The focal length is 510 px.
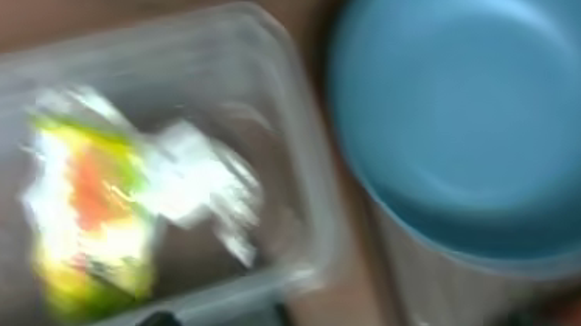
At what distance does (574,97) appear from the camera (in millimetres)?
322

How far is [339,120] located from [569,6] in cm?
17.4

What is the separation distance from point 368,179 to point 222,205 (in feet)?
0.27

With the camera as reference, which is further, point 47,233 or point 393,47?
point 393,47

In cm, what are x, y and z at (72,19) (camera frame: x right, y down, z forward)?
(-14.6, -9.7, 35.3)

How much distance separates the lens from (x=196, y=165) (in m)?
0.28

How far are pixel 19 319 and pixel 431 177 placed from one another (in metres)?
0.26

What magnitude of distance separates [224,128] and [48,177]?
0.11m

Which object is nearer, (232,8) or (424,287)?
(424,287)

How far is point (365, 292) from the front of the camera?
31.1 centimetres

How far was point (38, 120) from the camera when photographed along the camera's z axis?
0.26 meters

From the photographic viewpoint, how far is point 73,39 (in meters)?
0.35

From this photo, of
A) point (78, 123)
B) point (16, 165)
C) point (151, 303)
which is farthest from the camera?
point (16, 165)

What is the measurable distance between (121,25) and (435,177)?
233 millimetres

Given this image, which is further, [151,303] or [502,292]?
[502,292]

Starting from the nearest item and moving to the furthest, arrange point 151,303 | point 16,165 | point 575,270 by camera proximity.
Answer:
point 151,303 → point 575,270 → point 16,165

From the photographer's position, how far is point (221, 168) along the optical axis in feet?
0.91

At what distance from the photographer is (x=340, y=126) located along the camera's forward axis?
278 mm

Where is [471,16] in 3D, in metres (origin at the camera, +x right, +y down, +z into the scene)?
(0.123, -0.100, 0.331)

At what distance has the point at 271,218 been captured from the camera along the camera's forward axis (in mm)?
321

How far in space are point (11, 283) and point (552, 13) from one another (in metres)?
0.38

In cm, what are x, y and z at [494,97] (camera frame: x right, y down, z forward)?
(13.7, -4.4, 32.7)

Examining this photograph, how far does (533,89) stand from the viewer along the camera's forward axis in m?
0.33
